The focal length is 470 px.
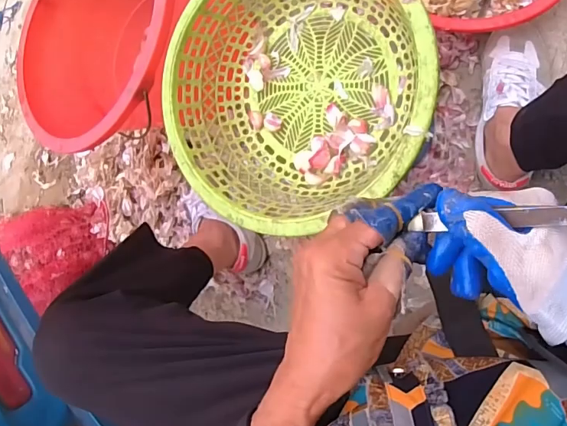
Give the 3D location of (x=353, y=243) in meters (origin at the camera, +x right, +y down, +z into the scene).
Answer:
(0.044, 0.019, 0.294)

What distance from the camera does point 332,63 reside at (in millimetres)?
579

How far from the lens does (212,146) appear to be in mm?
620

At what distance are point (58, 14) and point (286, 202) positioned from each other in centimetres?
61.7

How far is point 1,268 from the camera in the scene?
73.4 cm

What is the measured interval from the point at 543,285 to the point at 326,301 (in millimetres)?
135

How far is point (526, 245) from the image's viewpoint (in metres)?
0.253

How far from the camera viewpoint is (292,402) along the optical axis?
0.302 metres

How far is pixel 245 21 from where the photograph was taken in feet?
1.997

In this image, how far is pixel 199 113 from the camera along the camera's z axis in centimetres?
62.2

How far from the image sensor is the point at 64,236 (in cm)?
109.5

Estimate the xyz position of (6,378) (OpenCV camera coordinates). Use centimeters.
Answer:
(-46.1, 23.8, 63.4)

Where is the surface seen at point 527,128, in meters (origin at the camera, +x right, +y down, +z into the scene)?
(0.275, -0.106, 0.490)

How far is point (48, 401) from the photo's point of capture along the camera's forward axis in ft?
2.209

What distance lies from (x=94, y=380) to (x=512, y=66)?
0.672m
